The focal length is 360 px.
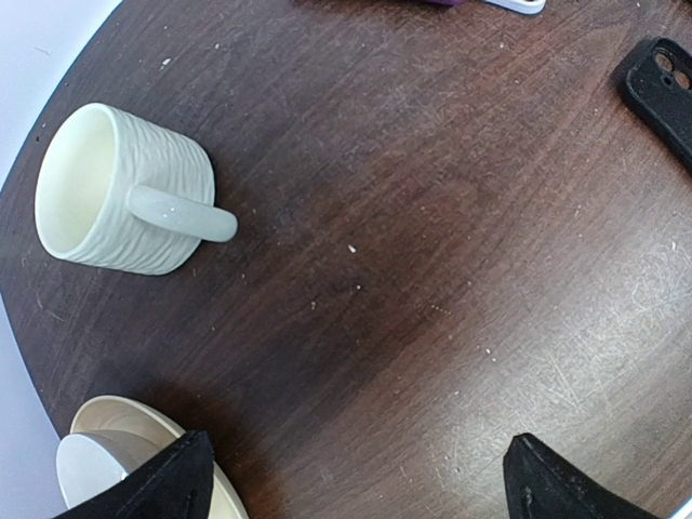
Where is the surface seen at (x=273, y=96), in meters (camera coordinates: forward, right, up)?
(0.221, -0.055, 0.117)

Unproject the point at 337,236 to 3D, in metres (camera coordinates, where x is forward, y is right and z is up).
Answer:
(0.206, -0.010, 0.020)

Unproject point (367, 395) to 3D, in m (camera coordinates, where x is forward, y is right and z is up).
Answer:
(0.199, 0.007, -0.071)

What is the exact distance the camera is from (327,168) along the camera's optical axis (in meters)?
0.210

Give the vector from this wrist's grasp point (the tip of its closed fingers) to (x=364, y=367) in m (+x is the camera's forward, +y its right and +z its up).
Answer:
(0.106, 0.004, -0.001)

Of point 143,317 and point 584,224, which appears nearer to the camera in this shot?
point 584,224

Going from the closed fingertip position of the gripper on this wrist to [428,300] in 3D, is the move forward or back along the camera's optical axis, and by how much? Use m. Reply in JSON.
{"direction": "forward", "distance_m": 0.100}

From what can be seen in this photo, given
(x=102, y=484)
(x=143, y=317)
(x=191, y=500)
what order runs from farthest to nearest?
(x=143, y=317)
(x=102, y=484)
(x=191, y=500)

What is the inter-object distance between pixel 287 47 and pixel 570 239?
22.3cm

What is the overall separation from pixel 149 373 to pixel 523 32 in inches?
13.97

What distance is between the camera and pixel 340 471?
200 millimetres

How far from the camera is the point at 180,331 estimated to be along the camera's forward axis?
231mm

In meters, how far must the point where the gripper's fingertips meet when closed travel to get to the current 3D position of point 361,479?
0.128

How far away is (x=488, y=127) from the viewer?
7.40 inches

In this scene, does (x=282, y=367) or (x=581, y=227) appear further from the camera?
(x=282, y=367)

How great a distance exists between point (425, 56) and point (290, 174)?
11.4 centimetres

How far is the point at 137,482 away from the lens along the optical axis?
0.200 ft

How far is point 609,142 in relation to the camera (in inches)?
6.69

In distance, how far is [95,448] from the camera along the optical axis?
6.54 inches

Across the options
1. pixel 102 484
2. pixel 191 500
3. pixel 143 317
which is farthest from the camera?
pixel 143 317

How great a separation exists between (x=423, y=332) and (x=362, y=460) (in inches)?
3.39

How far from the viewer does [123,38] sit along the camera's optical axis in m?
0.271

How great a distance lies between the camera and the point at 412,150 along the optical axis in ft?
0.650

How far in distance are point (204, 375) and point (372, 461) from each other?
0.123 m

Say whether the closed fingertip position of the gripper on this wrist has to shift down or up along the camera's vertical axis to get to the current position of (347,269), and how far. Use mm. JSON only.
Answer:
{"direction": "up", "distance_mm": 53}

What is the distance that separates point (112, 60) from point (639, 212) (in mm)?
464
